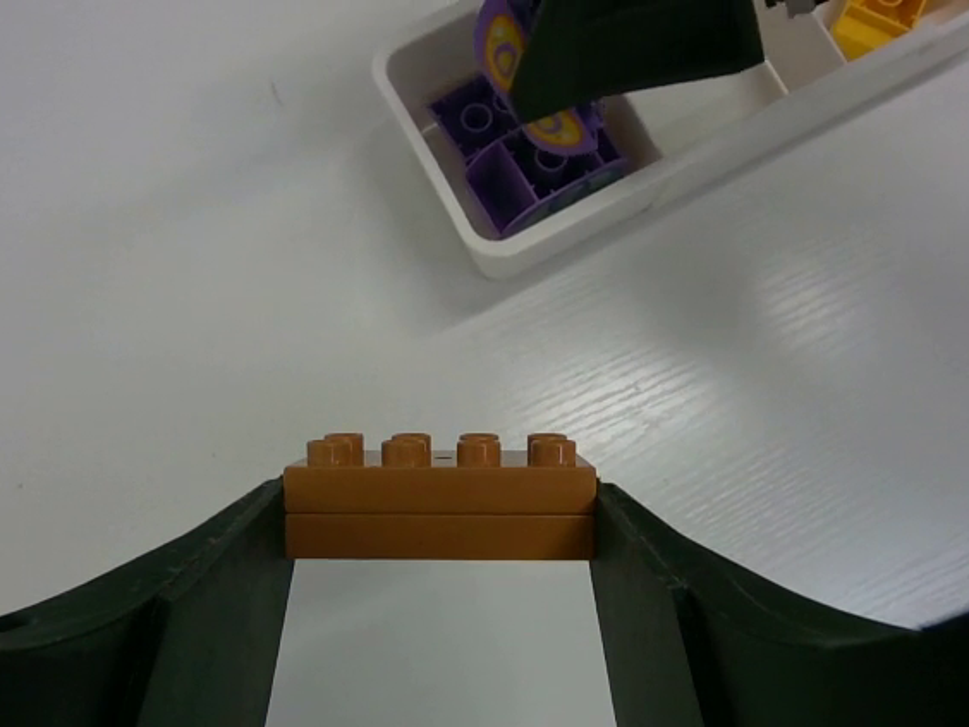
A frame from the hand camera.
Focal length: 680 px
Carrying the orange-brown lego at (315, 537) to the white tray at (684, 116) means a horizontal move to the right in the frame.
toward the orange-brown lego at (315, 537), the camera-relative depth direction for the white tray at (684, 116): closer
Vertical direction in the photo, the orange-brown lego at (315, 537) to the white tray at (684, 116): up.
